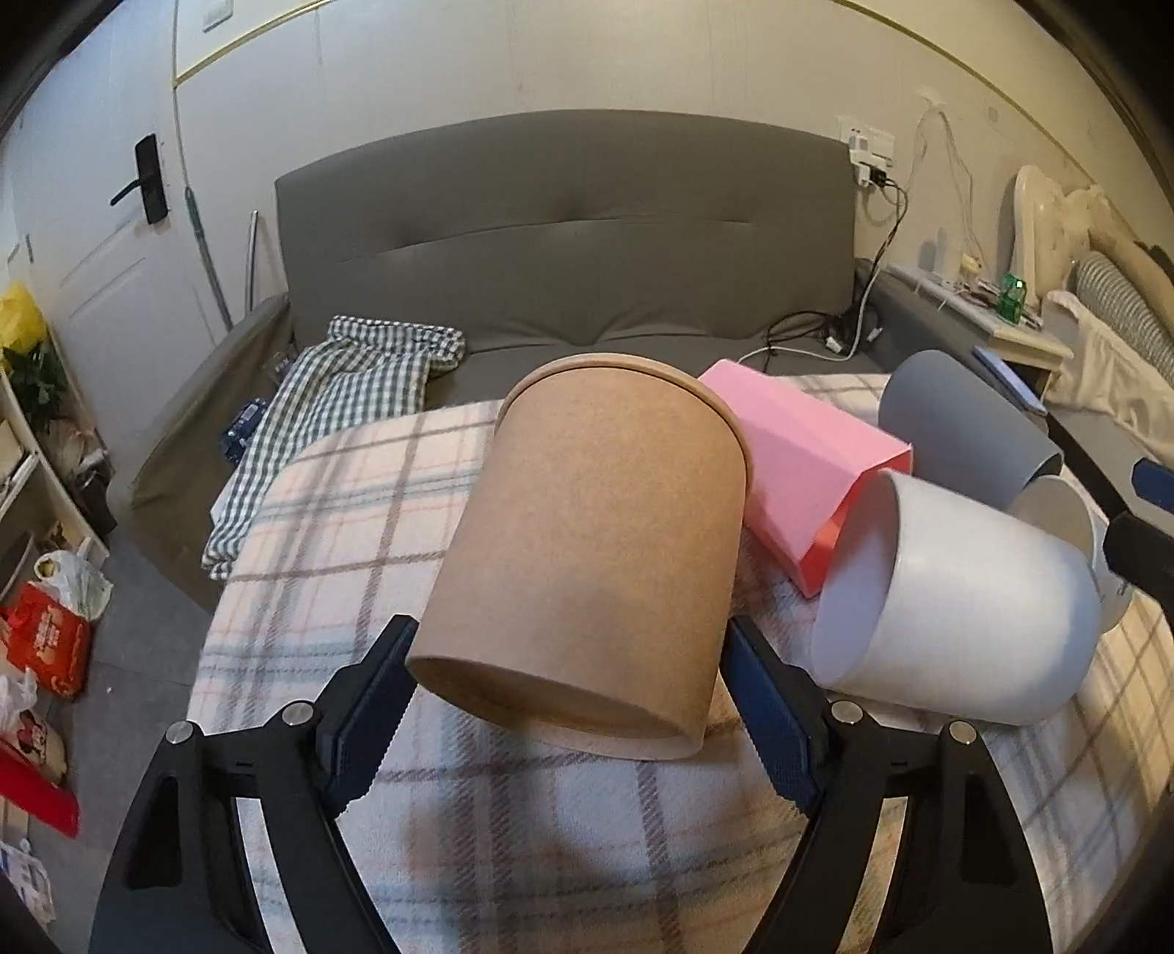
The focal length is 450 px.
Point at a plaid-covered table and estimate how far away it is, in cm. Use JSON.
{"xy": [353, 500], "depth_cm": 21.2}
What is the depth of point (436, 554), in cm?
18.4
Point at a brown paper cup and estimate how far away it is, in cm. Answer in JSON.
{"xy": [595, 558], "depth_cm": 8.6}
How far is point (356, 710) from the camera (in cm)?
7.3
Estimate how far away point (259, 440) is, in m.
0.529
